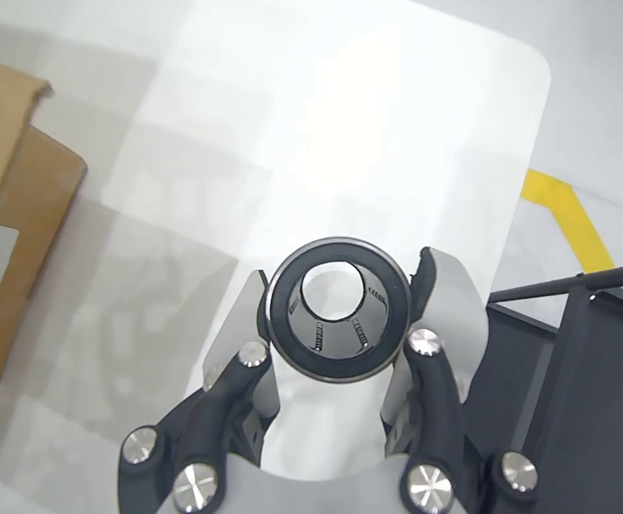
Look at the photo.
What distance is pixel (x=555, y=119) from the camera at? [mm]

922 mm

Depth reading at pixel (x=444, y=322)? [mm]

89 mm

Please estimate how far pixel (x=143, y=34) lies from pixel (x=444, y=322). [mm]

327 mm

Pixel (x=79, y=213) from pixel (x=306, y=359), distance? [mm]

236 mm

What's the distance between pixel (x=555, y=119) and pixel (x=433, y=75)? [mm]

996 mm

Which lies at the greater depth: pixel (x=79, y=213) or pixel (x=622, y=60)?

Pixel (x=622, y=60)

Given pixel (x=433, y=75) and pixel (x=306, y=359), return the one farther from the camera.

Pixel (x=433, y=75)

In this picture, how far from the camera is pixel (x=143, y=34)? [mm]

264 mm

